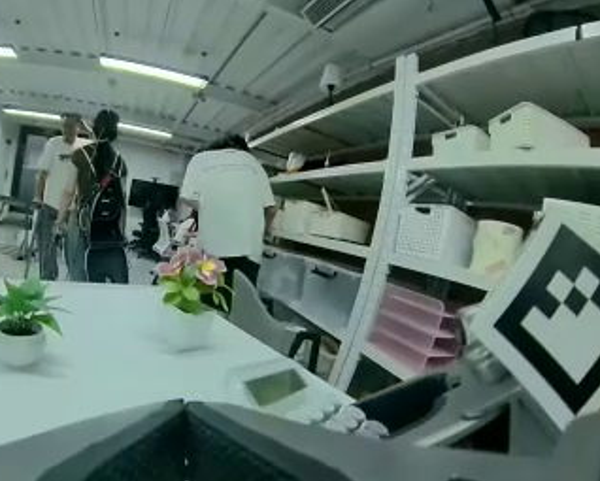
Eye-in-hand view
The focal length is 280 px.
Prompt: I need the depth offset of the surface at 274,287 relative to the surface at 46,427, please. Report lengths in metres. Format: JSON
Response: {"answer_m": 1.81}

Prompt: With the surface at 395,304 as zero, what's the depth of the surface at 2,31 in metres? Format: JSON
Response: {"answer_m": 0.39}

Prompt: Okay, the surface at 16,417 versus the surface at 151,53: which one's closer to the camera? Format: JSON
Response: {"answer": "surface at 16,417"}

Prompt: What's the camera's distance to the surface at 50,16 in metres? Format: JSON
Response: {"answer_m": 1.78}

